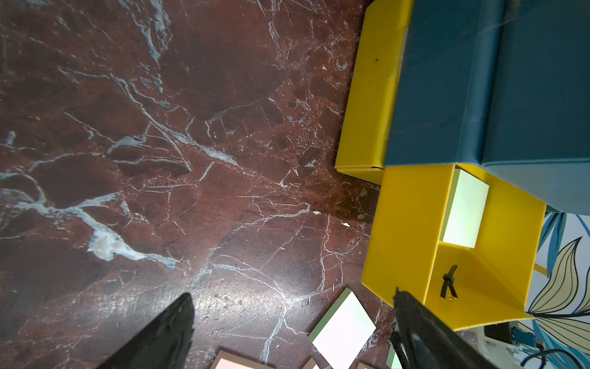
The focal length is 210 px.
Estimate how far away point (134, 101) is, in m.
0.175
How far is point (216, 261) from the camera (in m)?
0.208
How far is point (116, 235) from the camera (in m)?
0.172
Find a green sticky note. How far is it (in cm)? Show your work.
Position in the image: (464, 213)
Edge pixels: (457, 244), (475, 177)
Apparent size = √((475 − 457)² + (244 − 177)²) = 69 px
Actual size ≈ 7.7 cm
Depth = focal length × actual size / apparent size = 210 × 7.7 / 69 = 23.4 cm
